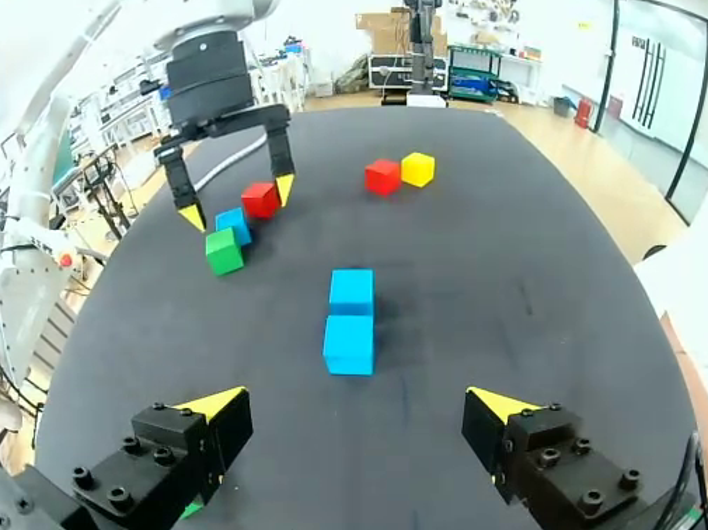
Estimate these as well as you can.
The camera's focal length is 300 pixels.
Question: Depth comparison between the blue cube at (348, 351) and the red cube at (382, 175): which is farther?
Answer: red cube

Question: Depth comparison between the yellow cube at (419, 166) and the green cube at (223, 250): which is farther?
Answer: yellow cube

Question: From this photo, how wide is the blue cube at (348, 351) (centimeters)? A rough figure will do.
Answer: 3

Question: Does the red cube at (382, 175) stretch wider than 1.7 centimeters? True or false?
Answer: True

